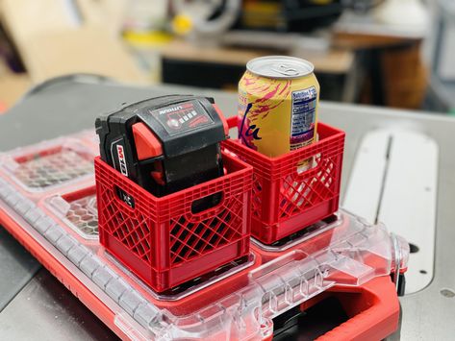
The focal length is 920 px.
the black battery housing @ (174, 136) how wide
Roughly is fine. Spell it out.
Answer: Seventy-four millimetres
What's the depth of the red plastic milk crate @ (174, 225) in this frame? Roughly is fine. Spell it out.
Answer: Six hundred eighty-eight millimetres
